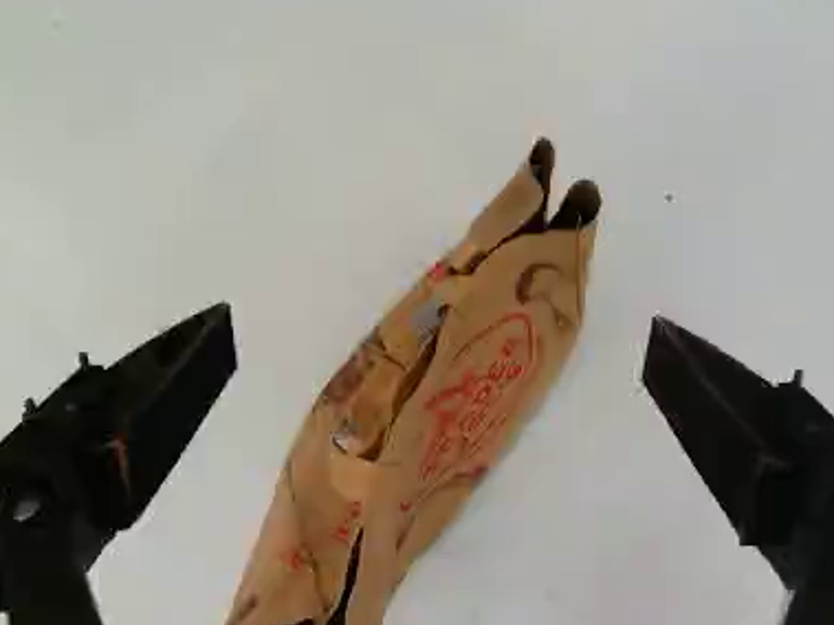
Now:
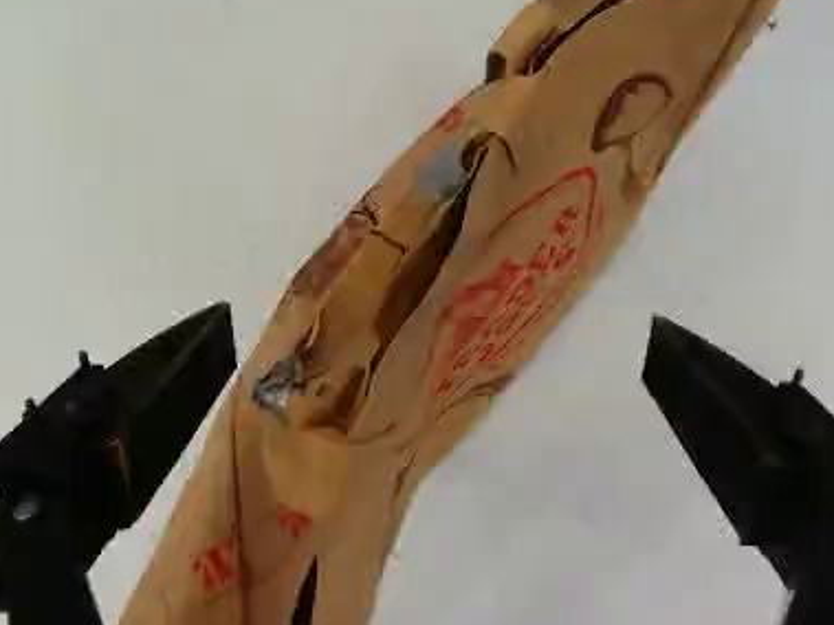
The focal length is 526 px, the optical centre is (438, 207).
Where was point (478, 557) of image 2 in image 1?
out of view
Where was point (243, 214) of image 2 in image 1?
[287, 340]
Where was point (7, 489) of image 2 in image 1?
on the gripper
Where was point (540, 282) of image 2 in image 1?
[497, 390]
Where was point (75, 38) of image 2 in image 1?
[174, 211]
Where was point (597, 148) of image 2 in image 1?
[523, 300]
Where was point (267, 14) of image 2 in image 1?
[311, 194]
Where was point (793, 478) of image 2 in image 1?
on the gripper
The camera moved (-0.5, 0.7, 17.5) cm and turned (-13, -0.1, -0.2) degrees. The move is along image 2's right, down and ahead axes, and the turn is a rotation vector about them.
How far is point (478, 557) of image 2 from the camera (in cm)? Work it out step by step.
Same point in image 1: out of view, so can't triangulate
Depth by eye ≈ 43.0 cm
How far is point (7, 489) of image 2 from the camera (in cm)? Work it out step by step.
Same point in image 1: it moves with the camera, so can't triangulate
Depth by eye ≈ 10.0 cm
